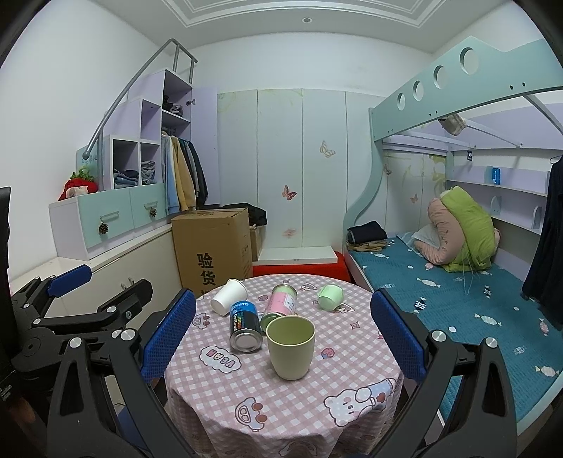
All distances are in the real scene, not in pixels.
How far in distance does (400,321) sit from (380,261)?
1.54 meters

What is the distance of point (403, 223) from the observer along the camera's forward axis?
1877 mm

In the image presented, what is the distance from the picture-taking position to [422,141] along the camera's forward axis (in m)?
1.63

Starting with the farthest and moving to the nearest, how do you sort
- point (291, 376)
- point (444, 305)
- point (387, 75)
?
point (387, 75) → point (444, 305) → point (291, 376)

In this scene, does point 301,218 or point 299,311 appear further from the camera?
point 301,218

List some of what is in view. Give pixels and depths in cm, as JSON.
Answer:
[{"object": "round table", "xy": [282, 398], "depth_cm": 27.7}]

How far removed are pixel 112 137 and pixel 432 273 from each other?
6.846 ft

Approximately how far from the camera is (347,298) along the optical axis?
0.58 metres

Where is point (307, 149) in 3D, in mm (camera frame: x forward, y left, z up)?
(1794, -234, 694)

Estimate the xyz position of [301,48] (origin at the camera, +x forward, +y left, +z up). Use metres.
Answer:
(1.558, -0.197, 1.753)

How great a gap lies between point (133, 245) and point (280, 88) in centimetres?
171.3

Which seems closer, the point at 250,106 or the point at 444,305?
the point at 444,305

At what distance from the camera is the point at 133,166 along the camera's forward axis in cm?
106.1

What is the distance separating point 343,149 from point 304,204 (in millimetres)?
611

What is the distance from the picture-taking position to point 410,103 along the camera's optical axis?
38.14 inches

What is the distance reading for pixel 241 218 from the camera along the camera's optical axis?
1.37 m

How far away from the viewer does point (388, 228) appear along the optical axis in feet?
6.23

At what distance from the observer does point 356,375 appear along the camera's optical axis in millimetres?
310
